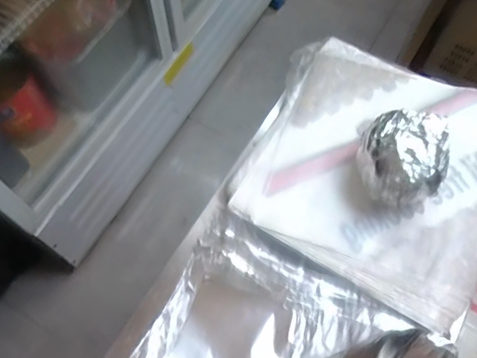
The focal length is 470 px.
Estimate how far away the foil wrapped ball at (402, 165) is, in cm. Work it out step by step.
Opposite edges: (401, 108), (401, 209)
Actual size ≈ 12.4 cm
Size in pixels = 209 − 108 = 101 px
Depth = focal length × actual size ÷ size in pixels = 470 × 12.4 ÷ 101 = 57.7 cm
